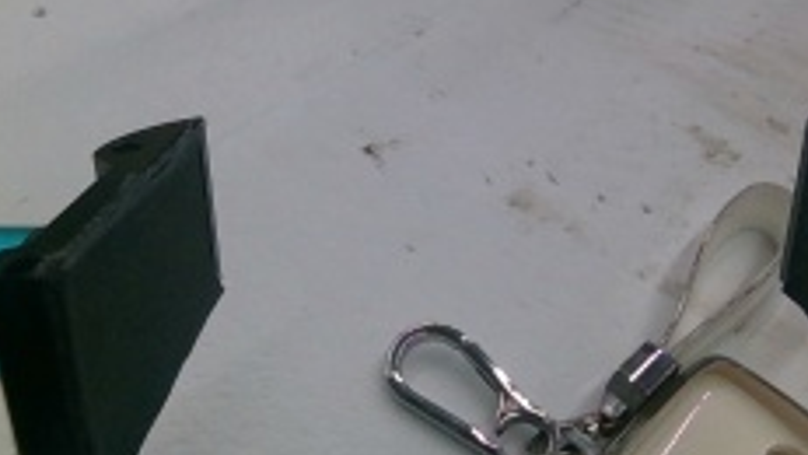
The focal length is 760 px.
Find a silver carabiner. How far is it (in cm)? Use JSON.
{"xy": [519, 411], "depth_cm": 17.5}
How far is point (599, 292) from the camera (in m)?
0.209
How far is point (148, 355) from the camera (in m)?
0.083
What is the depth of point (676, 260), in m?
0.220
